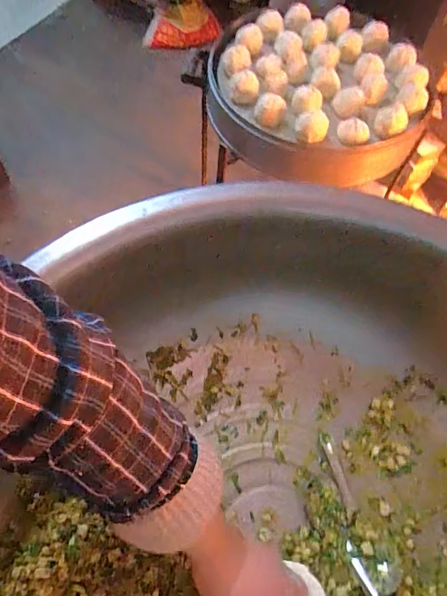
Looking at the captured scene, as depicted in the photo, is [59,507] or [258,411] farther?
[258,411]

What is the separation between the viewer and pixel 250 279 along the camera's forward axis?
0.527 meters

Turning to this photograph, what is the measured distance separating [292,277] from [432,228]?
6.65 inches

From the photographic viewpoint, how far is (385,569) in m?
0.438

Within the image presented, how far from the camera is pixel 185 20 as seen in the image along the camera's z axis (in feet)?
6.389

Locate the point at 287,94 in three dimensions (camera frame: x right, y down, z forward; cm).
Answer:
(14.8, -47.9, 93.3)

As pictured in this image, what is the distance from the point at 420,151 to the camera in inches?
57.42

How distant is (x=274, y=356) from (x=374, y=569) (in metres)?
0.261

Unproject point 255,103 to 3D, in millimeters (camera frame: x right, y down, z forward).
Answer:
(74, -452, 916)

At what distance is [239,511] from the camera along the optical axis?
18.40 inches

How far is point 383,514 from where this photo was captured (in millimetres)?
476

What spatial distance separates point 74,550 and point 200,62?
122.8 cm

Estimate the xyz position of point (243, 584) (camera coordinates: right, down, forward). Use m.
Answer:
(0.018, 0.265, 0.365)

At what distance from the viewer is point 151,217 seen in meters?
0.425

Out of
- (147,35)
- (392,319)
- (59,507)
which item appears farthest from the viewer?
(147,35)

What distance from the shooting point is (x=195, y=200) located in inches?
16.95

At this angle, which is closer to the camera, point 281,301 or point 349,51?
point 281,301

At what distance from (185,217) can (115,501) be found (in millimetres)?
289

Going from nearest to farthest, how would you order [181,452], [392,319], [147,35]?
[181,452] < [392,319] < [147,35]

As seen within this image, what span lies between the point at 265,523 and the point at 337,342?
0.247 meters

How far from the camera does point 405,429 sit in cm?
52.2

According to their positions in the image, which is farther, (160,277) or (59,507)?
(160,277)

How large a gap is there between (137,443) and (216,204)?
10.50 inches
